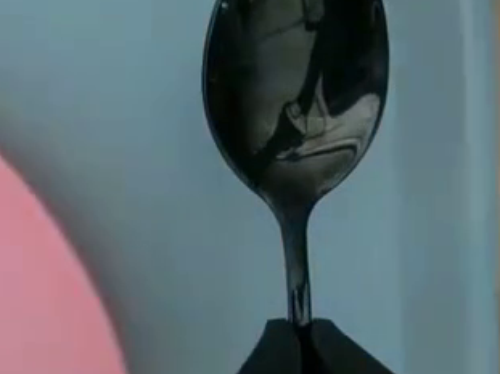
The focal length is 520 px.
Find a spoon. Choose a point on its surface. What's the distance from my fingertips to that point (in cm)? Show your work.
Where the fingertips would meet: at (304, 338), depth ≈ 10.9 cm
Spoon: at (296, 81), depth ≈ 9.6 cm
Forward = object depth − fingertip depth = 9.6 − 10.9 = -1.3 cm
Right of the fingertips ≈ -0.3 cm
Down from the fingertips ≈ -5.0 cm
Distance = √(forward² + right² + down²) = √((-1.3)² + (-0.3)² + (-5.0)²) = 5.2 cm
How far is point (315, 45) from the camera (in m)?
0.095
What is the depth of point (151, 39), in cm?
15.3
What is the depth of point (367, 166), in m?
0.162
